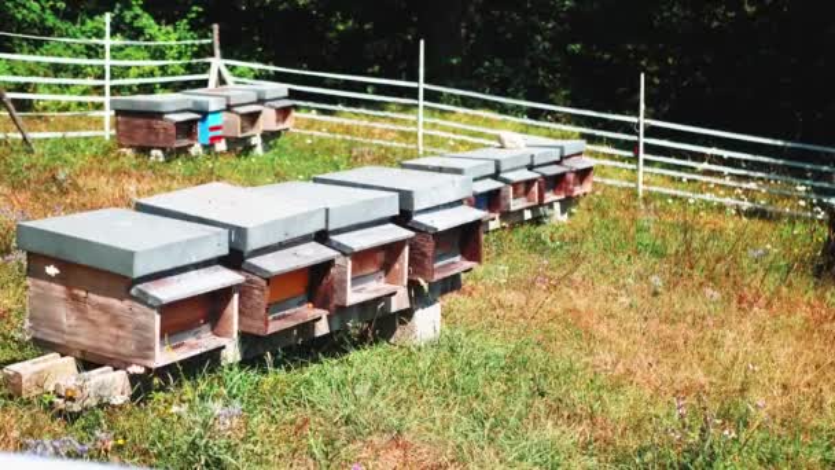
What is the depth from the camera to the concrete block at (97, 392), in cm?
471.9
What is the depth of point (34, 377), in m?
4.81
